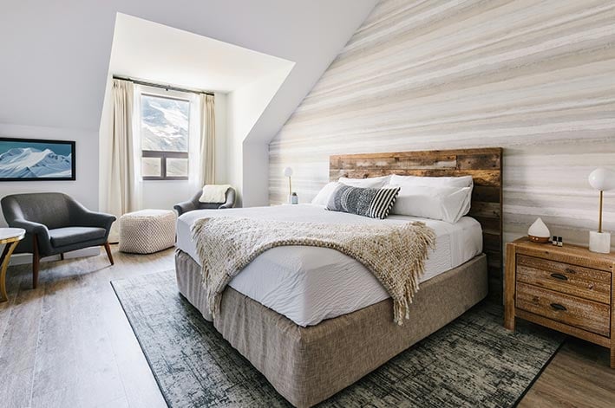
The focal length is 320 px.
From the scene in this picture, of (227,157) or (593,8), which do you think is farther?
(227,157)

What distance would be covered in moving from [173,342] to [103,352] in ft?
1.31

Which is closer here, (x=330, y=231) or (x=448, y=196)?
(x=330, y=231)

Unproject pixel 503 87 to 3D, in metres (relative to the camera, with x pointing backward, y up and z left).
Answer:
(-2.62, 0.95, -1.60)

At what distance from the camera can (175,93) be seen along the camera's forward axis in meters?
5.57

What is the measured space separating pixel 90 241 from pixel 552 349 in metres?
4.23

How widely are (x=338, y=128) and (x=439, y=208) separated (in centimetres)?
208

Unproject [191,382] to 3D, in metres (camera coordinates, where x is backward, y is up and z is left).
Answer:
(-1.67, -0.93, 0.60)

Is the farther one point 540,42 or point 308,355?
point 540,42

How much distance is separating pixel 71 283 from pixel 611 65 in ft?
15.6

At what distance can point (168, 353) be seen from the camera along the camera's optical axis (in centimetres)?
194

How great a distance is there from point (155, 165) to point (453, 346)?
5.17 meters

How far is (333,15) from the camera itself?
3654mm

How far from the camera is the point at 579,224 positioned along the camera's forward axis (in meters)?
2.28

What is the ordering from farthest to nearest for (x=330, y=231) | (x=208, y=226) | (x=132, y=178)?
(x=132, y=178)
(x=208, y=226)
(x=330, y=231)

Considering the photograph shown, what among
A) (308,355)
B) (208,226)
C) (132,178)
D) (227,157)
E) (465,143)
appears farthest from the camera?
(227,157)

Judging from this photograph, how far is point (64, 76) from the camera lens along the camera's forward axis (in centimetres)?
337

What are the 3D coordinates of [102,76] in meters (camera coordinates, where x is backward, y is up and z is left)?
(-3.48, 1.38, 2.21)

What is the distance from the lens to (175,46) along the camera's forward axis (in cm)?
386

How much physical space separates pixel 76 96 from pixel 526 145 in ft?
14.9

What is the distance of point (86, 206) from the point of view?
168 inches

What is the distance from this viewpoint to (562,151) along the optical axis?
2.33 meters

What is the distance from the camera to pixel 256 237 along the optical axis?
1.85 metres
